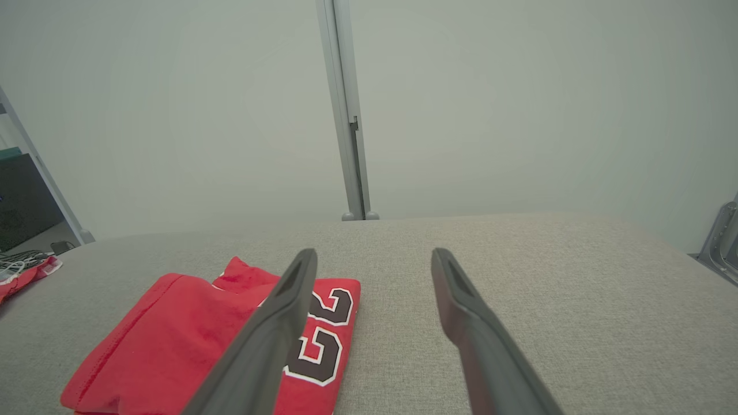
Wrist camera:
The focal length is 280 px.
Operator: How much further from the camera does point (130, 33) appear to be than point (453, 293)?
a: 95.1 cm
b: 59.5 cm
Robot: b
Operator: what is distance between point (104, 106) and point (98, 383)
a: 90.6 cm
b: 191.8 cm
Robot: a
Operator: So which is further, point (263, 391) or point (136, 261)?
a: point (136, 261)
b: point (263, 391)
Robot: a
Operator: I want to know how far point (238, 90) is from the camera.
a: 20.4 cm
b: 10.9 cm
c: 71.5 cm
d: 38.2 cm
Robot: c
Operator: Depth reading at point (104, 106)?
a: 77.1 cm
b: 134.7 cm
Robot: a
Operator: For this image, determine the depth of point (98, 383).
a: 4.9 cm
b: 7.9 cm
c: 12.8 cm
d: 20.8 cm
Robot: d
